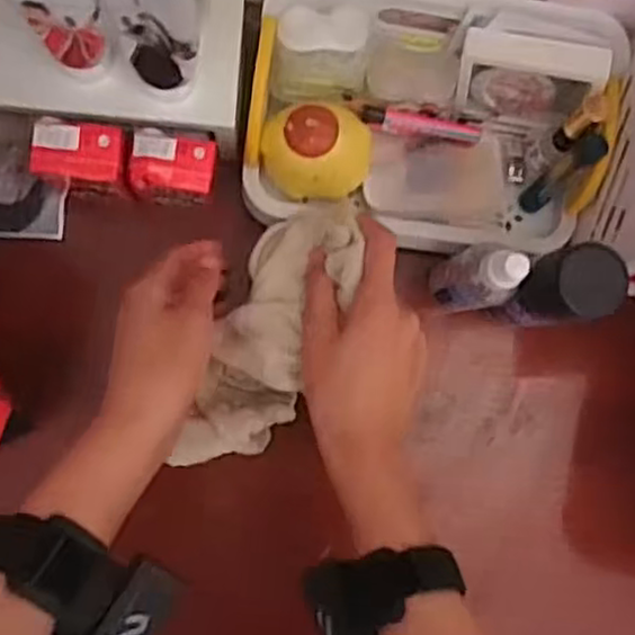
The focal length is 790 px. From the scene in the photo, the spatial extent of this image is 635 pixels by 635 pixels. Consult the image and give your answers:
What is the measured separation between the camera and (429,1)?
18.32 inches

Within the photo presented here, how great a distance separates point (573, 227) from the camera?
53.4 cm

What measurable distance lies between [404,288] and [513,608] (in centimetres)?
24.4

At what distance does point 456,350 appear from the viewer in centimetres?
55.6

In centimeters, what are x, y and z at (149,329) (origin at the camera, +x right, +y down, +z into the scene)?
(-8.7, 0.6, 41.2)

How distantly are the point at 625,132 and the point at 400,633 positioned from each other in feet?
1.065

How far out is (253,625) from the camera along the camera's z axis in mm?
611

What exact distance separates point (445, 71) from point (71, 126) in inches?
9.28

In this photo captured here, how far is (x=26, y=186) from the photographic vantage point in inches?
21.27

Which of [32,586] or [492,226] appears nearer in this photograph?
[32,586]

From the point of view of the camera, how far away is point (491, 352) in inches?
22.14

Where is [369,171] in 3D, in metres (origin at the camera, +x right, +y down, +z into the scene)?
(0.035, -0.097, 0.524)

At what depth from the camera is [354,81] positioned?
19.63 inches

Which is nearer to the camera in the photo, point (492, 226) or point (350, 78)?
point (350, 78)

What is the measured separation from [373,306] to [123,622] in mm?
203

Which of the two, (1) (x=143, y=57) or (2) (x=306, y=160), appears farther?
(2) (x=306, y=160)

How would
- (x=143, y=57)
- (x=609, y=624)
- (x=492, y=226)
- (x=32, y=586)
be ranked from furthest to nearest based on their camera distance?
(x=609, y=624) → (x=492, y=226) → (x=143, y=57) → (x=32, y=586)

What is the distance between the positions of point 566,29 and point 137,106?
263 mm

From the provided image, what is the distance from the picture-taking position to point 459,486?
22.03 inches

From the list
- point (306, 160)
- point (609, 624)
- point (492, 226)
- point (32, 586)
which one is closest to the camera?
point (32, 586)

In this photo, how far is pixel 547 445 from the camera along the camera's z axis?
1.932 feet

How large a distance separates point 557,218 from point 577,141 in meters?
0.066

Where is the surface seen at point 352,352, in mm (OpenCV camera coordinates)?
(20, 20, 439)
